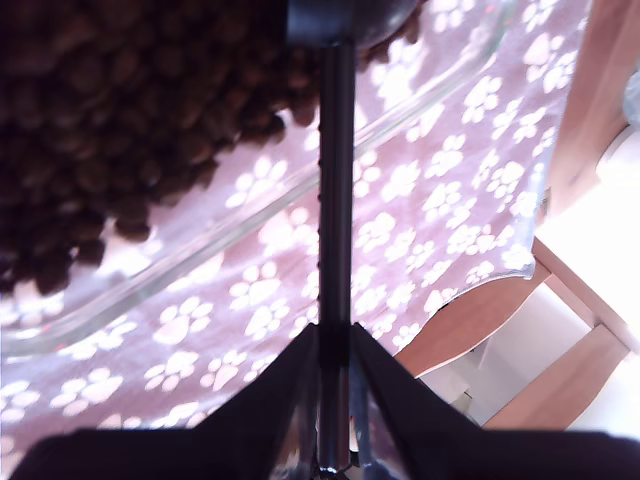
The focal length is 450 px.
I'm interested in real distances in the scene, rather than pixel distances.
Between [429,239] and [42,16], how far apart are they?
313 mm

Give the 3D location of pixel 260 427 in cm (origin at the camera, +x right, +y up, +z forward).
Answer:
(-1.1, -3.1, 7.7)

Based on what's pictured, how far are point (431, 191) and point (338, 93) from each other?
0.211 metres

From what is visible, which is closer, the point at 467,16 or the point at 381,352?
the point at 381,352

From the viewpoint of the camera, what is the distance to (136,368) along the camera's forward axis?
0.243m

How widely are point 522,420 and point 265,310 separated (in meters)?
0.388

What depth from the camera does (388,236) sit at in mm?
320

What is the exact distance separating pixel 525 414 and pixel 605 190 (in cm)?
28.1

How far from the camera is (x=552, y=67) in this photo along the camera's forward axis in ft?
1.022

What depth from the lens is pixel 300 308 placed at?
310mm

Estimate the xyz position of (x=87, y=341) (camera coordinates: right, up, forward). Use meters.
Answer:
(-0.111, -0.046, 0.210)

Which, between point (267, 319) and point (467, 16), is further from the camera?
point (267, 319)

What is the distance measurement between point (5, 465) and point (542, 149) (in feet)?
1.383

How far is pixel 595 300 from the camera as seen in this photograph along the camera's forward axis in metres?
0.600

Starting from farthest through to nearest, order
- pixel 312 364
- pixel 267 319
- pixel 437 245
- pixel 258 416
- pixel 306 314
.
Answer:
pixel 437 245 → pixel 306 314 → pixel 267 319 → pixel 312 364 → pixel 258 416

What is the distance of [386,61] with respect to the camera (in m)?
0.157

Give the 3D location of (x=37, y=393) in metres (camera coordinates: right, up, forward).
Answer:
(-0.134, -0.070, 0.210)

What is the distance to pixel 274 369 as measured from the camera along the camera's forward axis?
9.9 cm

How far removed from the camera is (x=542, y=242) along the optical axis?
0.633m

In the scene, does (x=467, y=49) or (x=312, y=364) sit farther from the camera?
(x=467, y=49)

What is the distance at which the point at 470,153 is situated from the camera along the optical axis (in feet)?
1.042

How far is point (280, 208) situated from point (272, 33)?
0.114m

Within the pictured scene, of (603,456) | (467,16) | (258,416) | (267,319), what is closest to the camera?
(603,456)
